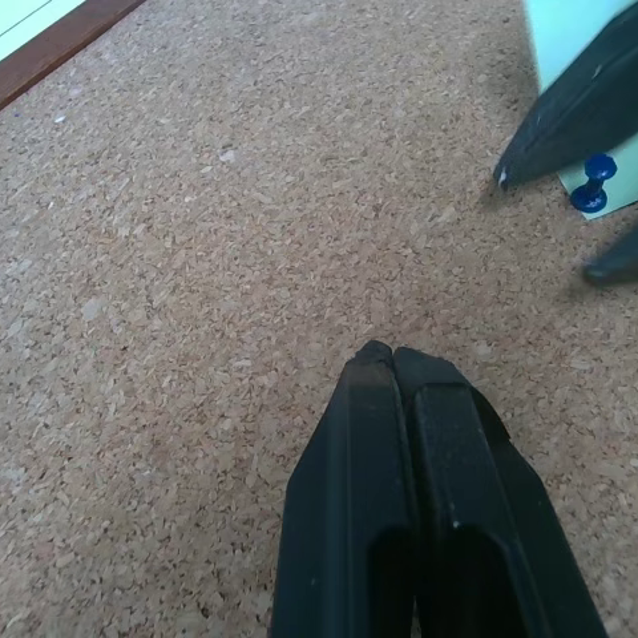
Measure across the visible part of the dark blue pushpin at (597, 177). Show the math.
True size ≈ 1.3 cm
Opposite edges: (583, 212), (607, 156)
Apparent size = √((607 - 583)² + (212 - 156)²) = 61 px
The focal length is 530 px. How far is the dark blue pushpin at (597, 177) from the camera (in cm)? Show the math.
Distance from the camera = focal length × true size / apparent size = 530 × 1.3 / 61 = 11.3 cm
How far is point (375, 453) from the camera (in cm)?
6.4
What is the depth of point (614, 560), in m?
0.086
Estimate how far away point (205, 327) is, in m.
0.116
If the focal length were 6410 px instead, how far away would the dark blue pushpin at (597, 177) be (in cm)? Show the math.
Distance from the camera = focal length × true size / apparent size = 6410 × 1.3 / 61 = 136.6 cm
